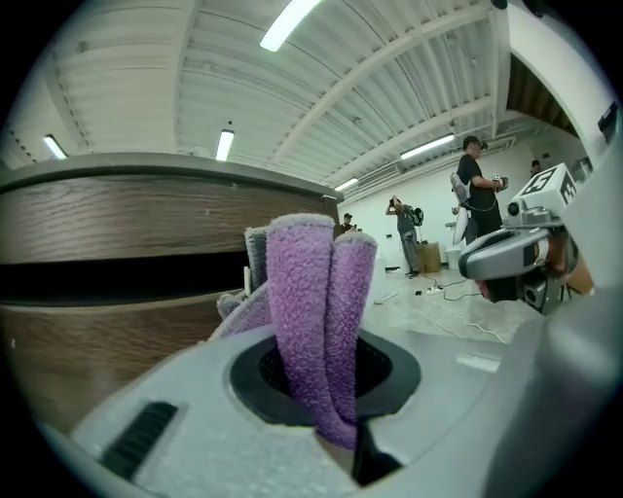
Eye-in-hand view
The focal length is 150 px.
1. Pixel (417, 149) is less than 4 ft from camera, true? True or false?
False
2. As seen in the photo, which lies farther from the camera: pixel (423, 258) or pixel (384, 200)?
Pixel (384, 200)
3. How far is pixel (384, 200) from pixel (372, 145)?
6.3 ft
4. What distance is pixel (351, 208) from the camera at?
16.8 ft
5. Out of pixel (372, 145) and pixel (373, 284), which is closer in?
Pixel (373, 284)
6. camera to pixel (374, 204) distance pls
14.8 ft
